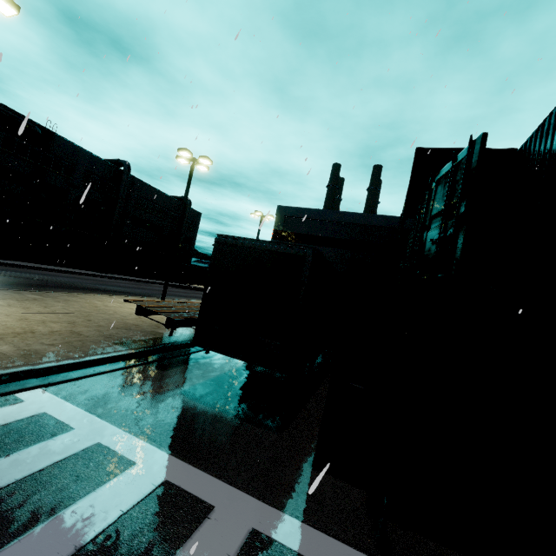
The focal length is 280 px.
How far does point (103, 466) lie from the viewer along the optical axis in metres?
4.00

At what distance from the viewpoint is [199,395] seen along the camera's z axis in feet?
23.0

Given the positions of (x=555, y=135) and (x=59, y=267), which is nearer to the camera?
(x=555, y=135)

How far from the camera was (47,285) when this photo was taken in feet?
63.9

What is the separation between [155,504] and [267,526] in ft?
4.75

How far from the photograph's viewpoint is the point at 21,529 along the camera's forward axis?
9.52 ft

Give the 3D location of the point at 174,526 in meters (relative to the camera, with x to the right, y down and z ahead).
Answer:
(-1.23, 2.94, 3.29)

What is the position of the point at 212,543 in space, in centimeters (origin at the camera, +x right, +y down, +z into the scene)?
(-75, 304, 318)

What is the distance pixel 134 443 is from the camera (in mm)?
4633

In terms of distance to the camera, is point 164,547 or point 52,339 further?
point 52,339

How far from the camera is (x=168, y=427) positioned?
5.32 metres

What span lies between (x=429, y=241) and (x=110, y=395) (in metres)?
6.94

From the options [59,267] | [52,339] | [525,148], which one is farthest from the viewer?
[59,267]

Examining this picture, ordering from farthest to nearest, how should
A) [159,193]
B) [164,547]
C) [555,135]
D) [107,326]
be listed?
1. [159,193]
2. [107,326]
3. [555,135]
4. [164,547]

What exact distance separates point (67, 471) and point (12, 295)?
12.9 metres

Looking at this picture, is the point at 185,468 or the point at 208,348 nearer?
the point at 185,468

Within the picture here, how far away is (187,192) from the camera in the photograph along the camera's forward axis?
17.7 metres

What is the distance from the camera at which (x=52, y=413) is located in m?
5.00

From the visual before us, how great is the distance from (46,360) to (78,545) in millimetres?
5057

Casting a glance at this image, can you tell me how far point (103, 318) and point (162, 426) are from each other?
28.3 feet

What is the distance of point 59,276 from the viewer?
26203mm

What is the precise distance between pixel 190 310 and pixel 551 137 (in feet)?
35.7

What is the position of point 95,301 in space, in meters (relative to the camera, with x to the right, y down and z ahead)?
(-10.15, 1.33, 15.43)
